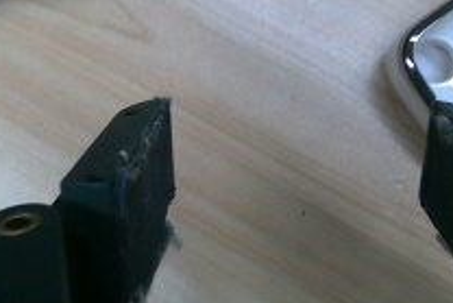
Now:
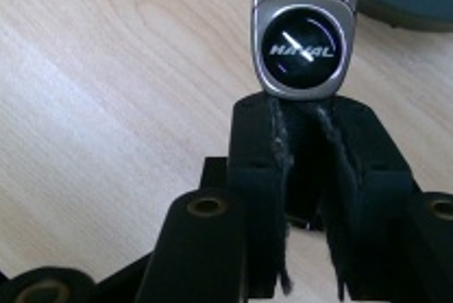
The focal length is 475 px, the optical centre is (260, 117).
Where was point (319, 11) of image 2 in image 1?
moved
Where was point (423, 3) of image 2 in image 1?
out of view
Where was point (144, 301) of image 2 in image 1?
on the gripper
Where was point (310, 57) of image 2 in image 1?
moved
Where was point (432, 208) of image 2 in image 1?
on the gripper
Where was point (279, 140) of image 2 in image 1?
on the gripper
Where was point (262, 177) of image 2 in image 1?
on the gripper
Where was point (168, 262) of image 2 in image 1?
on the gripper
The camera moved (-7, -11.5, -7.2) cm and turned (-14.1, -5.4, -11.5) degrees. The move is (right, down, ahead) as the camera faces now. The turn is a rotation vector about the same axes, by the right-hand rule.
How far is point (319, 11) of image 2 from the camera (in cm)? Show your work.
Match in image 1: it moved, so can't triangulate
Depth by eye ≈ 7.6 cm
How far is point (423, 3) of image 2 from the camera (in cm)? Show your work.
Match in image 1: out of view, so can't triangulate
Depth by eye ≈ 20.1 cm
